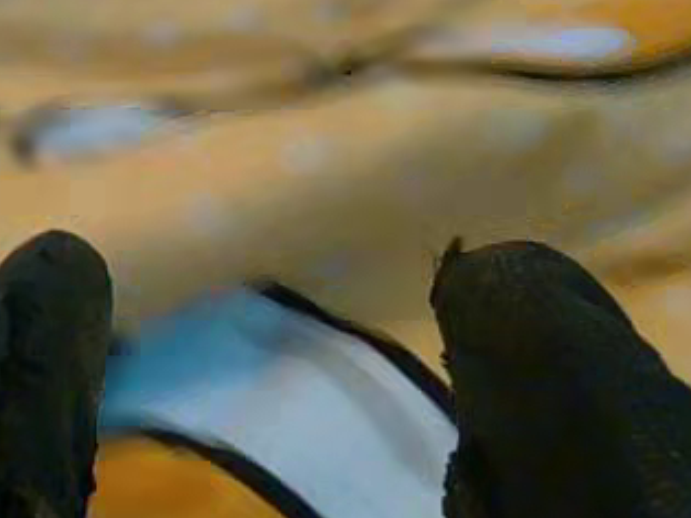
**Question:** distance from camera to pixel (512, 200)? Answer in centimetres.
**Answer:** 22.2 centimetres

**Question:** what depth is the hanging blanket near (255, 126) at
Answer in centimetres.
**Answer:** 21.0 centimetres

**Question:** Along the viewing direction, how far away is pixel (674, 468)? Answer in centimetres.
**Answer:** 6.7 centimetres

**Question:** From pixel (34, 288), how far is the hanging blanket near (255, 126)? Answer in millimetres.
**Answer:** 129 millimetres

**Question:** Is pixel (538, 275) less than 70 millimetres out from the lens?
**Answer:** No

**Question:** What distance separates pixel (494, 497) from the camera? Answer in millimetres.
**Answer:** 87 millimetres

